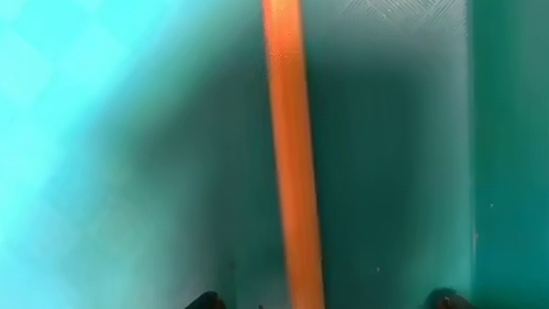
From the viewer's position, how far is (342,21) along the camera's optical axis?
0.283 feet

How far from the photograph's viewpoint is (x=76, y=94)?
99mm

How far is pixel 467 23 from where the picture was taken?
3.22 inches

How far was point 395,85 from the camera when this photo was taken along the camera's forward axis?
0.284ft

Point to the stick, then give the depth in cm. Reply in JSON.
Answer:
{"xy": [285, 112], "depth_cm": 9.0}

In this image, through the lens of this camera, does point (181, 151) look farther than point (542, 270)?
Yes

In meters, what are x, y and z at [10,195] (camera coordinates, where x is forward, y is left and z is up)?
(0.105, 0.057, -0.009)

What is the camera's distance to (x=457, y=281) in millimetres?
91

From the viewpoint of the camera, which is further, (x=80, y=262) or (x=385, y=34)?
(x=80, y=262)

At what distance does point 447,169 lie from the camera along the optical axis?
87 millimetres

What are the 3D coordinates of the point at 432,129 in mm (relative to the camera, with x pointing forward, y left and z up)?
(87, -31, 5)

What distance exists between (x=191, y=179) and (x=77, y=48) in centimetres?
3.5

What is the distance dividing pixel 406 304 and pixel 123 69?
0.08 metres

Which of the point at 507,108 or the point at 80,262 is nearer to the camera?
the point at 507,108

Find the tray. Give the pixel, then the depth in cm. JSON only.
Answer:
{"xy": [25, 70], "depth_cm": 10.0}

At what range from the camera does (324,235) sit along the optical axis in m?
0.09

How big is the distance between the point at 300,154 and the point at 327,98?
0.01 metres

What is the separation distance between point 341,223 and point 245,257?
2.2cm

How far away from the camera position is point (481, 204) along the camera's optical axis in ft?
0.28
